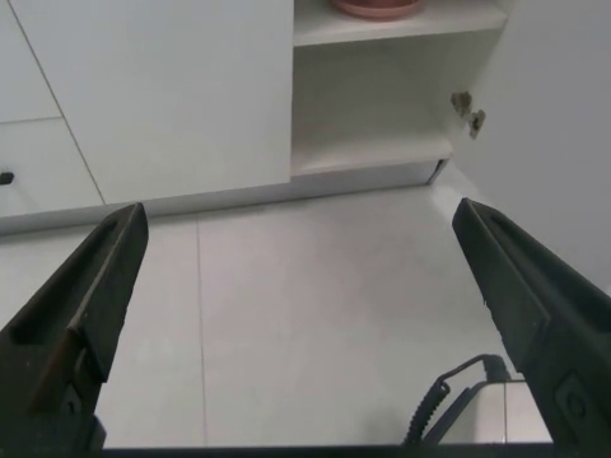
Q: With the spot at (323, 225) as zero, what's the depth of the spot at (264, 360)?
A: -20.0 centimetres
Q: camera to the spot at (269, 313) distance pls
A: 81.0 centimetres
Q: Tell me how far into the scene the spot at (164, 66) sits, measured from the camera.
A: 63.4 centimetres
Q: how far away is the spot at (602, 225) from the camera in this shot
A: 65.7 centimetres
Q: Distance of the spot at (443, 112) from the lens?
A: 95.8 centimetres
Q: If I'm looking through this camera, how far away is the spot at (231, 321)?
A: 79.4 centimetres
